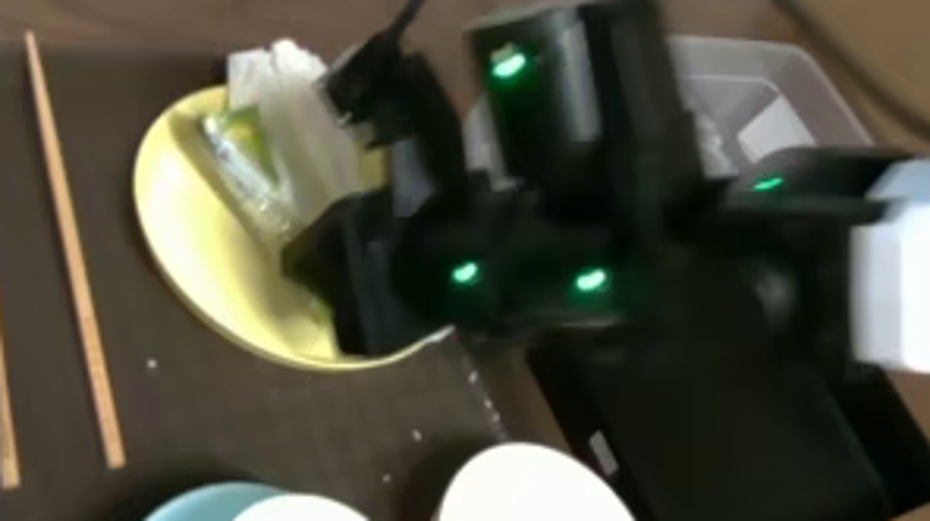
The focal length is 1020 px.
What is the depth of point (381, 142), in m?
0.450
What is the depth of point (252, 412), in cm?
48.6
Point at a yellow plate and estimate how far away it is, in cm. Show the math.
Pixel: (218, 268)
Edges: (152, 129), (339, 369)
Size in the image = √((339 − 152)² + (369 − 129)²) = 304 px
Actual size ≈ 15.8 cm
Depth = focal length × actual size / size in the image = 1020 × 15.8 / 304 = 53.0 cm
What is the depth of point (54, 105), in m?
0.525
